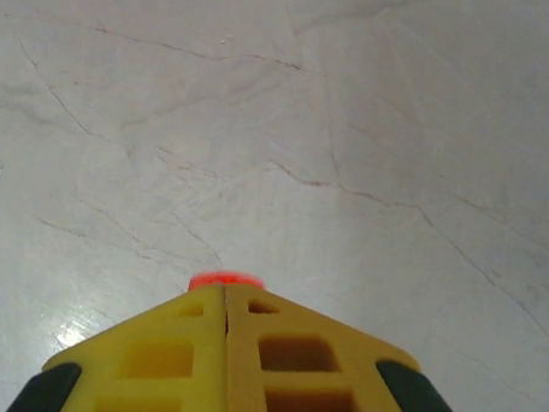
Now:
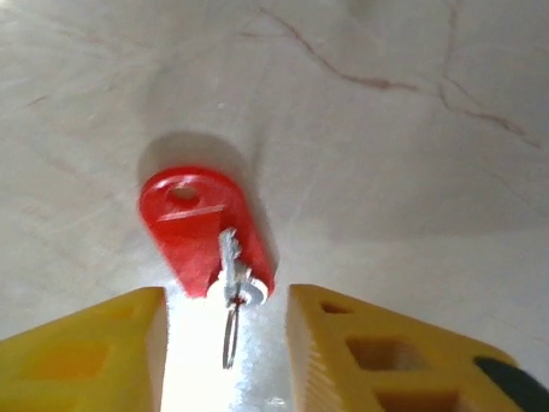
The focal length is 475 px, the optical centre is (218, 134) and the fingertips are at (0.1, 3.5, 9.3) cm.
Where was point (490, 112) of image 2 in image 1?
[362, 191]
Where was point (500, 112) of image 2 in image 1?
[365, 191]
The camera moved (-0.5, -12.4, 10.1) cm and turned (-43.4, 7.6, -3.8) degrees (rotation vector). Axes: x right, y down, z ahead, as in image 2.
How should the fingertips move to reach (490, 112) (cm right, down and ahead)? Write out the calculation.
In image 1: (362, 191)
Lens distortion: small
Corrected for the turn = (362, 191) rotated by (43.4, -7.6, 3.8) degrees = (326, -203)
Disparity in y = -203 - 112 = -315 px
Pixels from centre = -203 - 134 = -337 px
Depth = (focal length · move down - pixels from centre · move ahead) / disparity = (475 · (-12.4) - (-337) · 10.1) / (-315) = (-5890 - (-3403.7)) / (-315) = -2486.3 / (-315) = 7.9 cm
Right of the camera = (x - centre x) · depth / focal length = (490 - 218) · 7.9 / 475 = 4.5 cm
Down from the camera = (y - centre y) · depth / focal length = (112 - 134) · 7.9 / 475 = -0.4 cm
From the fingertips = (right, down, depth) - fingertips = (4.5, -0.4, 7.9) - (0.1, 3.5, 9.3) = (4.4, -3.9, -1.4) cm
Is that point where the fingertips would close? no
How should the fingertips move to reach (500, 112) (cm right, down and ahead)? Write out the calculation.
In image 1: (365, 191)
Lens distortion: small
Corrected for the turn = (365, 191) rotated by (43.4, -7.6, 3.8) degrees = (329, -202)
Disparity in y = -202 - 112 = -314 px
Pixels from centre = -202 - 134 = -336 px
Depth = (focal length · move down - pixels from centre · move ahead) / disparity = (475 · (-12.4) - (-336) · 10.1) / (-314) = (-5890 - (-3393.6)) / (-314) = -2496.4 / (-314) = 8.0 cm
Right of the camera = (x - centre x) · depth / focal length = (500 - 218) · 8.0 / 475 = 4.7 cm
Down from the camera = (y - centre y) · depth / focal length = (112 - 134) · 8.0 / 475 = -0.4 cm
From the fingertips = (right, down, depth) - fingertips = (4.7, -0.4, 8.0) - (0.1, 3.5, 9.3) = (4.6, -3.9, -1.3) cm
Is that point where the fingertips would close? no
